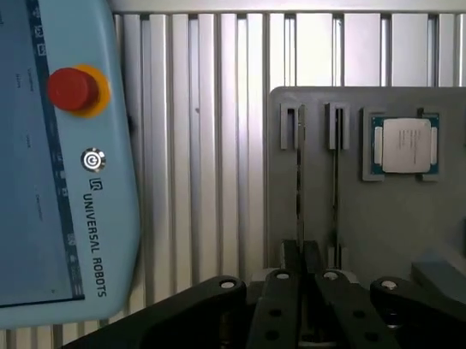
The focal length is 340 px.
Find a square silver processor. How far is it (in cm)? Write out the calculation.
Pixel: (406, 141)
Edge pixels: (374, 145), (436, 145)
Size in the image = 436 − 374 = 62 px
Physical size ≈ 4.9 cm
Distance = focal length × physical size / size in the image = 340 × 4.9 / 62 = 26.9 cm
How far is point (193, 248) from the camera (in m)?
0.285
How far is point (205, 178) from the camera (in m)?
0.282
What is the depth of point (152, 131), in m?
0.282
